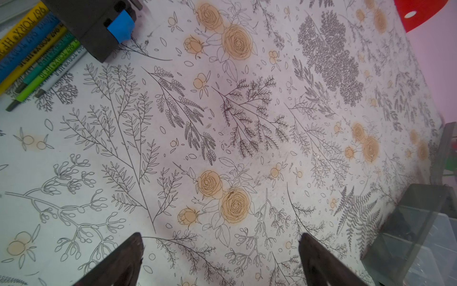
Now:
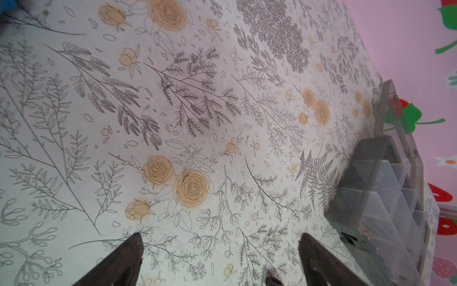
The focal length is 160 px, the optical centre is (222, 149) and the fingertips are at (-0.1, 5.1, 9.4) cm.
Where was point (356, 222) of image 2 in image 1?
[401, 276]
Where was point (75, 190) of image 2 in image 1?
[143, 189]
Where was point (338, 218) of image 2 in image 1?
[376, 265]
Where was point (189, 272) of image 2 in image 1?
[221, 284]
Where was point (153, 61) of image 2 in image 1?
[219, 85]
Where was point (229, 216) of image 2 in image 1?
[264, 239]
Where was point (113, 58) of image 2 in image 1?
[188, 81]
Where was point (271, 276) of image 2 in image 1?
out of view
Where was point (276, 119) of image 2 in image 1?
[322, 150]
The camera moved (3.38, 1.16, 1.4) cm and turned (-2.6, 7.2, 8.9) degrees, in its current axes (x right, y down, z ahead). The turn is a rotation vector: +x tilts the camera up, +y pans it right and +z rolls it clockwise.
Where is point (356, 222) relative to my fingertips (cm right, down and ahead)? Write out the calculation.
Same point in image 1: (401, 276)
Lens distortion: small, but non-square pixels can throw off triangulation
Depth by eye: about 24.1 cm
Right of the camera: about 20.3 cm
Down from the camera: about 10.1 cm
From the fingertips = (right, down, depth) - fingertips = (20.3, 10.1, 24.1) - (-0.1, 5.1, 9.4) = (20.4, 5.0, 14.7) cm
Is that point where the fingertips would close? no
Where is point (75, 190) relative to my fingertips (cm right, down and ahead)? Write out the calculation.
Same point in image 1: (143, 189)
Lens distortion: small
Corrected for the turn = (143, 189) rotated by (2.6, -7.2, -8.9) degrees = (125, 198)
Disparity in x = 125 - 75 = 50 px
Pixels from centre = 125 - 222 = -97 px
Depth = (focal length * move right - pixels from centre * move ahead) / disparity = (160 * 3.38 - (-97) * 1.4) / 50 = (540.8 - (-135.8)) / 50 = 676.6 / 50 = 13.5 cm
Right of the camera: about -12.4 cm
Down from the camera: about 3.1 cm
From the fingertips = (right, down, depth) - fingertips = (-12.4, 3.1, 13.5) - (-0.1, 5.1, 9.4) = (-12.3, -2.0, 4.1) cm
Is that point where the fingertips would close? no
